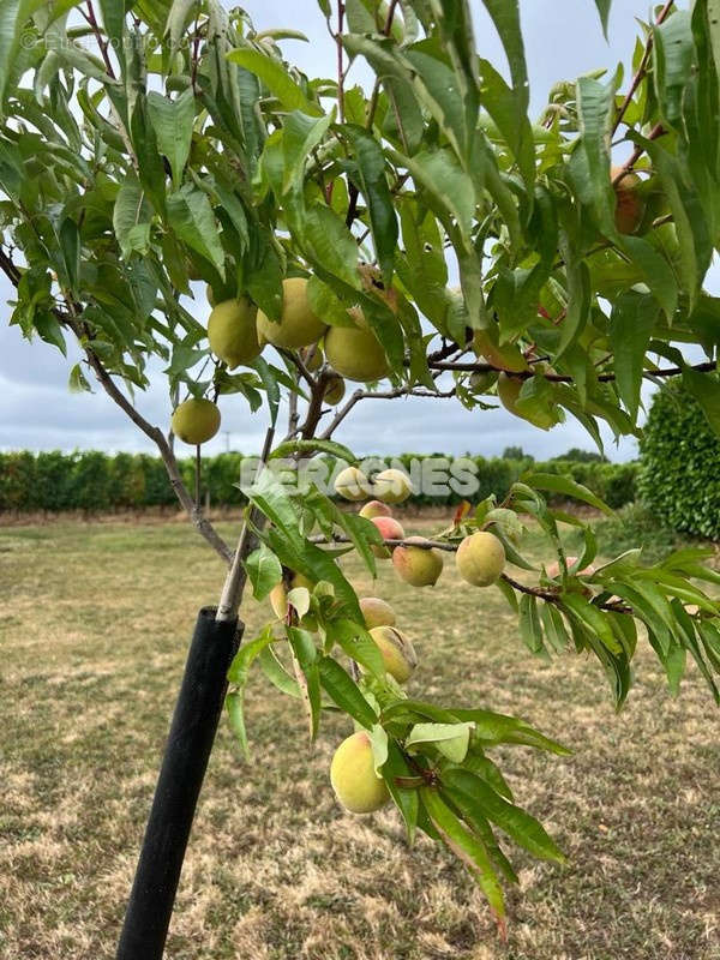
Prompt: Quick question, how long is the unripe peach seen at x=357, y=775, in cm?
Response: About 6.4 cm.

Prompt: what is distance of the unripe peach seen at x=357, y=775 to the camera
I need it in cm.
Response: About 84.7 cm.

